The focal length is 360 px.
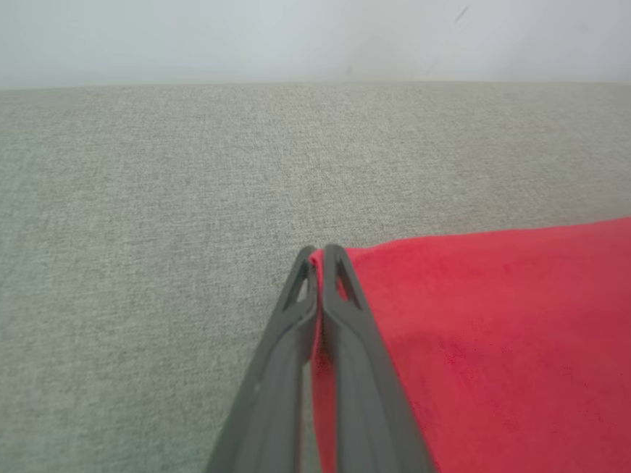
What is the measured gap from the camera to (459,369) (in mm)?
118

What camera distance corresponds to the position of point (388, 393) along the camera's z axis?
0.210 feet

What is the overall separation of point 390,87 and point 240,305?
0.219m

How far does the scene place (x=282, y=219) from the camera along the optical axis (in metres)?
0.155

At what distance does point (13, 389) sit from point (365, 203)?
5.84 inches

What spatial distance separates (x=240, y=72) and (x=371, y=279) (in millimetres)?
329

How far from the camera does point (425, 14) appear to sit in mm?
378

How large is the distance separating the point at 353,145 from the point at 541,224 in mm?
104

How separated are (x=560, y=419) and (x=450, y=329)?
44 mm

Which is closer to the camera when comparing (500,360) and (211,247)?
(500,360)

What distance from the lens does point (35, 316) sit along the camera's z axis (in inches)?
4.65

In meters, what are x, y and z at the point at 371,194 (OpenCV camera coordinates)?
(0.027, -0.020, 0.171)

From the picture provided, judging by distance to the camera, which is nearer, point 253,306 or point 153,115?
point 253,306

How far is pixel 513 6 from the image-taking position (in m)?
0.391

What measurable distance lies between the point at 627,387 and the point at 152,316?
0.562 feet

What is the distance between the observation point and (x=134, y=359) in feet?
0.367

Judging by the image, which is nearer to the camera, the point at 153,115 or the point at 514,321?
the point at 514,321

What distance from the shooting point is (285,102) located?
0.752 feet

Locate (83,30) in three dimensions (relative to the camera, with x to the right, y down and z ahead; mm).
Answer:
(-215, -192, 319)

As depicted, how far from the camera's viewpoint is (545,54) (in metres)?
0.447

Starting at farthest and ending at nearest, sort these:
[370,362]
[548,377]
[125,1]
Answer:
[125,1], [548,377], [370,362]

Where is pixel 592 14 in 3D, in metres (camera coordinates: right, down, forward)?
(0.341, -0.275, 0.417)

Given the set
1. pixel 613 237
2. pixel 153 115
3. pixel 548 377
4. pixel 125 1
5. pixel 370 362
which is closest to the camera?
pixel 370 362
